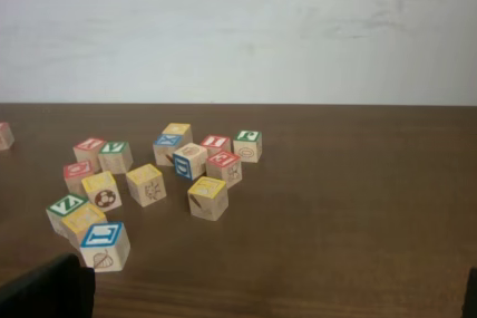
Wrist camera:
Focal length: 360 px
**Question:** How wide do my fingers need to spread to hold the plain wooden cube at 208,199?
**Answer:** Around 4.0 cm.

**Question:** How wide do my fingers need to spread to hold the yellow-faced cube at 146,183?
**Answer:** Around 3.5 cm.

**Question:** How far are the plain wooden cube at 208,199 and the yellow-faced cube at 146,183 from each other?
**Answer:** Around 7.7 cm.

